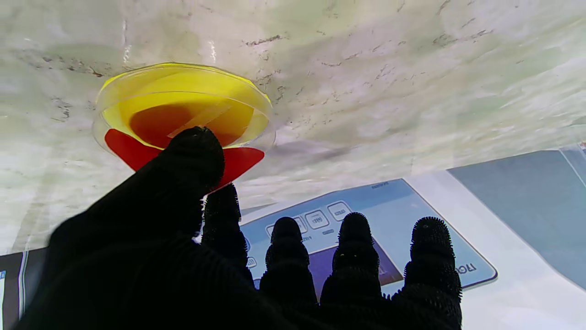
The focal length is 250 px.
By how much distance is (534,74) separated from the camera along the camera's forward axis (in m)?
0.151

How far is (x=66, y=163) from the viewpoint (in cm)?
16.2

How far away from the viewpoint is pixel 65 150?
5.80 inches

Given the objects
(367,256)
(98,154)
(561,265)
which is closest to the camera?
(367,256)

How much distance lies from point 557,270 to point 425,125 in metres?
0.302

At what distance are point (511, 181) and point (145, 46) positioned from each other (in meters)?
0.461

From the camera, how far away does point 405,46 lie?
0.372 feet

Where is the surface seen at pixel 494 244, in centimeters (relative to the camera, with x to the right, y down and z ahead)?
(27.2, 10.6, 32.9)

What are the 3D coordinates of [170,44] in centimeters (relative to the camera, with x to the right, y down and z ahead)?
(-4.5, -4.5, 9.3)

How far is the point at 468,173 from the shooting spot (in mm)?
369

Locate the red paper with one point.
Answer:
(239, 160)

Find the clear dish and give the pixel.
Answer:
[184,98]

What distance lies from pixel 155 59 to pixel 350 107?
0.347 ft

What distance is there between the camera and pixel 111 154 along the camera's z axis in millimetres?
161

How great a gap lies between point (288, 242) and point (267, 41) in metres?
0.105

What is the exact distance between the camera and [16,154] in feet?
0.472

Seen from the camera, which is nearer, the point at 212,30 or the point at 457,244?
the point at 212,30

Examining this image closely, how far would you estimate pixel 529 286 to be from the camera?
11.96 inches

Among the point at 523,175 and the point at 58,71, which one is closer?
the point at 58,71
